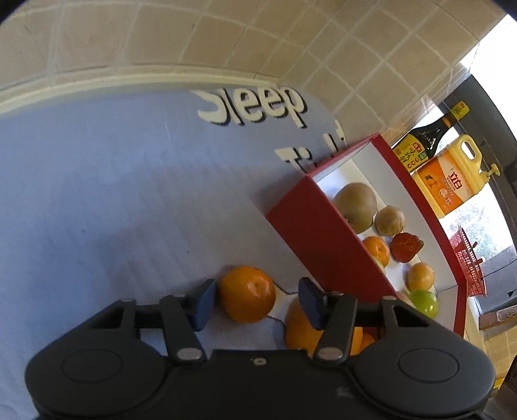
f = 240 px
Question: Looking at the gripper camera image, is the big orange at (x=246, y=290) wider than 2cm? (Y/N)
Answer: Y.

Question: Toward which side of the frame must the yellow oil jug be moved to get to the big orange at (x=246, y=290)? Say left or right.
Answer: left

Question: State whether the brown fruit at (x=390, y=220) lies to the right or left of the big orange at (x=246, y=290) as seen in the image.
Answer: right

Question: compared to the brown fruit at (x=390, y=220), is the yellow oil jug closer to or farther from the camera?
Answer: farther

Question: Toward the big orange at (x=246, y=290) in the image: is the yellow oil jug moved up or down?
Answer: down

